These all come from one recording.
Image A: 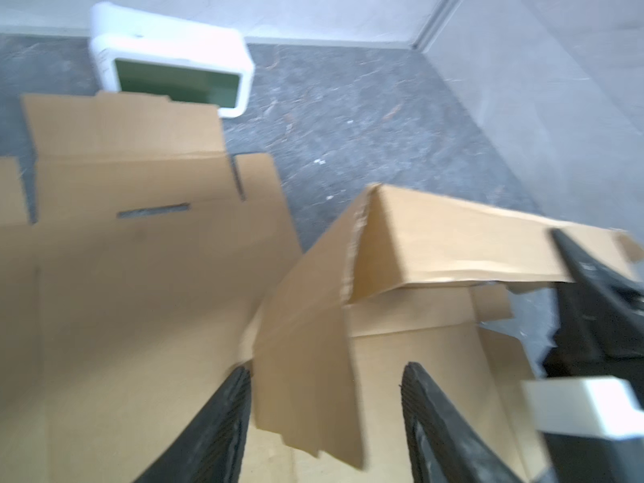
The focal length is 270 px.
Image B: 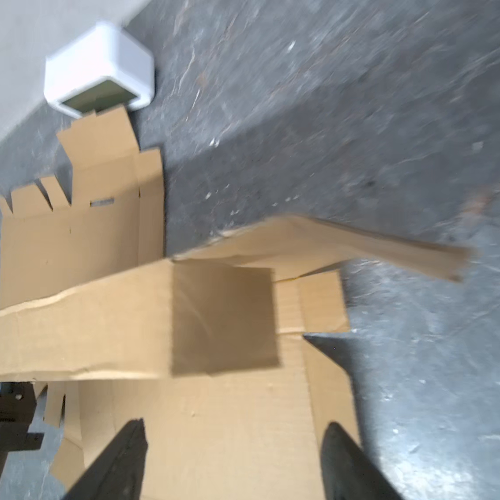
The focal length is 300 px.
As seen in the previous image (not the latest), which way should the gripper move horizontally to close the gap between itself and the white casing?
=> left
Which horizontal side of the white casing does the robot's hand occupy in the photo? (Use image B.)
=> right
